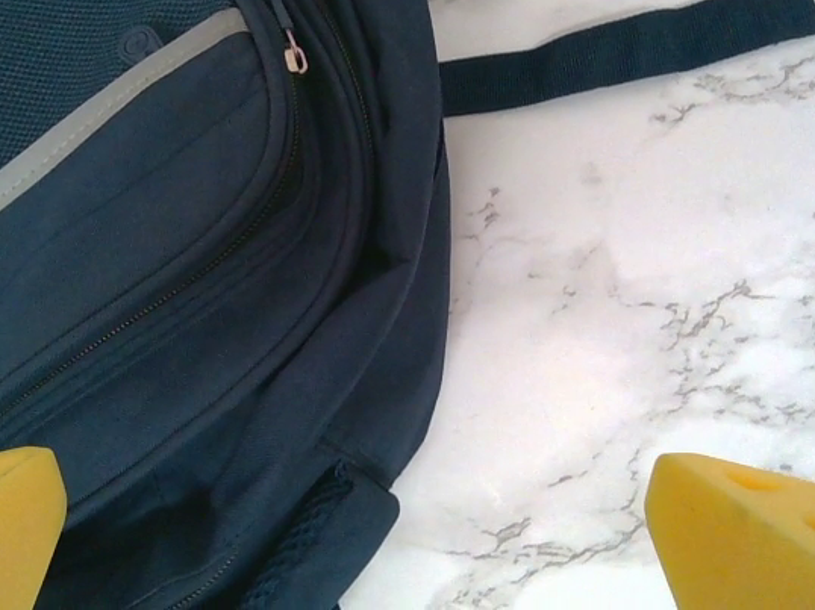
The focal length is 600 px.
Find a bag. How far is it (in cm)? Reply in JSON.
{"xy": [158, 171], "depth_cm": 16.4}
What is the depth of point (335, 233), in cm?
17.1
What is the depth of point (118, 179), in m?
0.166
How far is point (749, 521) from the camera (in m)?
0.071
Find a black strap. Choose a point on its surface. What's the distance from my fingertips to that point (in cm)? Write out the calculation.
Where the fingertips would meet: pixel (354, 478), depth ~ 9.3 cm
Black strap: pixel (665, 41), depth ~ 22.5 cm
Forward = object depth - fingertip depth = 22.5 - 9.3 = 13.2 cm
Right of the fingertips ~ 11.8 cm
Down from the fingertips ~ -11.5 cm
Total distance = sqrt(forward**2 + right**2 + down**2) = sqrt(13.2**2 + 11.8**2 + (-11.5)**2) = 21.1 cm
